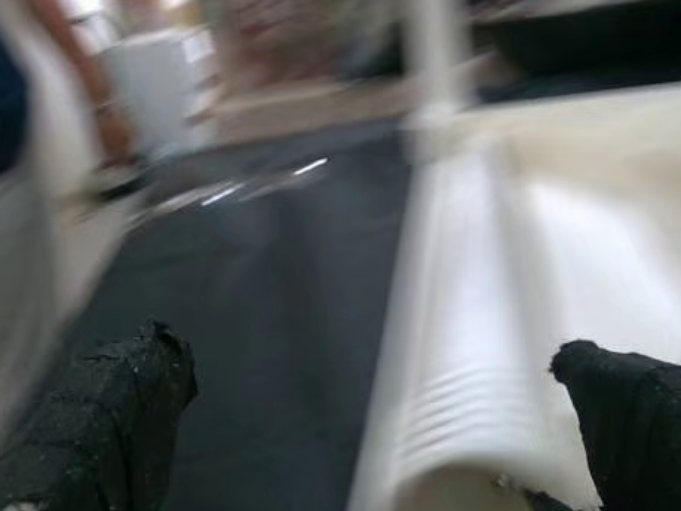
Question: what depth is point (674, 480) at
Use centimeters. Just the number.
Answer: 7.2

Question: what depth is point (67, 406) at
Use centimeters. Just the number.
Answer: 7.2

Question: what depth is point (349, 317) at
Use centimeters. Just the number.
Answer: 26.7

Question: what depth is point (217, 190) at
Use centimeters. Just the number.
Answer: 45.5

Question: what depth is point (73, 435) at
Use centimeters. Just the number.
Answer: 6.6

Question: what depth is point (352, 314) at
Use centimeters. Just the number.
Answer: 26.8

